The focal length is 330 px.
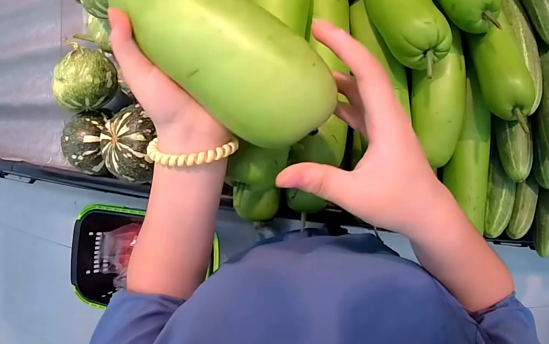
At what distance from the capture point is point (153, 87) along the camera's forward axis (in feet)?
0.70

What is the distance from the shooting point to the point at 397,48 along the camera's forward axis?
30.2 cm

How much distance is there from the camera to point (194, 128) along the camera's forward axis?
9.10 inches

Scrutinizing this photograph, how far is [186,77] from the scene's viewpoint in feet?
0.64

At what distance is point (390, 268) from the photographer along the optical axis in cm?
27.0

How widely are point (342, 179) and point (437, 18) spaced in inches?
8.15

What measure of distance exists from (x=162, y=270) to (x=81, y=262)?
1.00m

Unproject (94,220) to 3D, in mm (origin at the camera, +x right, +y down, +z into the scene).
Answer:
(-654, 183, 1087)

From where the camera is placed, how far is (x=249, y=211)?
0.41 m

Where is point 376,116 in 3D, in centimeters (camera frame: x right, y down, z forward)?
(6.0, -3.1, 18.5)

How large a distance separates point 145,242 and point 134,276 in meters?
0.05

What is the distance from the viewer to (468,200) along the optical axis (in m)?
0.37

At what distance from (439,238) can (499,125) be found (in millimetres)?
267

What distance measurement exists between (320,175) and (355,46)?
0.08 metres

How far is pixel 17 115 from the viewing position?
551 mm

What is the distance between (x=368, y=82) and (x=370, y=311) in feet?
0.52

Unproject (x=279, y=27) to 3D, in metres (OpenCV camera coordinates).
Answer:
(0.006, -0.085, 0.185)

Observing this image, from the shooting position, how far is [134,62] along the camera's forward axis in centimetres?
20.4
